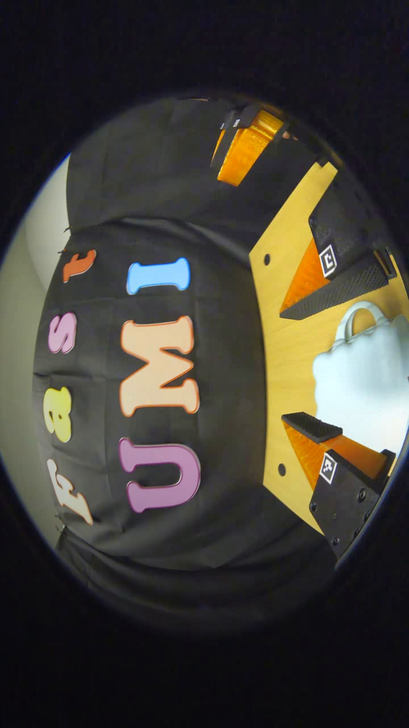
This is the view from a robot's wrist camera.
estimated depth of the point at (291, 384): 53.6 cm
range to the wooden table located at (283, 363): 57.8 cm
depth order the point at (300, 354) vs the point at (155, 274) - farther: the point at (155, 274)
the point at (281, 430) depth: 57.7 cm
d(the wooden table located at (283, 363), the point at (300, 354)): 9.3 cm
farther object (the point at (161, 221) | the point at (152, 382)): the point at (161, 221)
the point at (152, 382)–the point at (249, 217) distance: 93.2 cm
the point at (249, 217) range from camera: 68.8 cm
